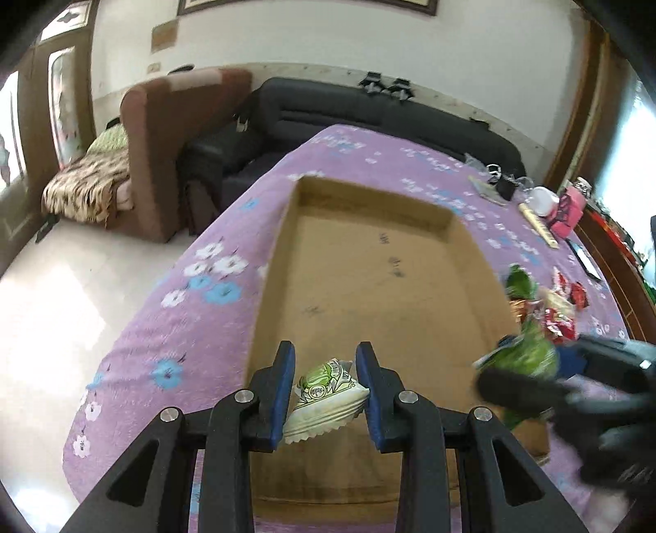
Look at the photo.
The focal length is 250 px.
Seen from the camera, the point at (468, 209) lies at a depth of 38.8 centimetres.
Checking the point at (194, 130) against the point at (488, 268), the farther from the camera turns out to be the point at (194, 130).
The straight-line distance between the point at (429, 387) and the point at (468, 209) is 35.9 centimetres.
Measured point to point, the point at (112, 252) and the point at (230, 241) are 150.4 centimetres apart.
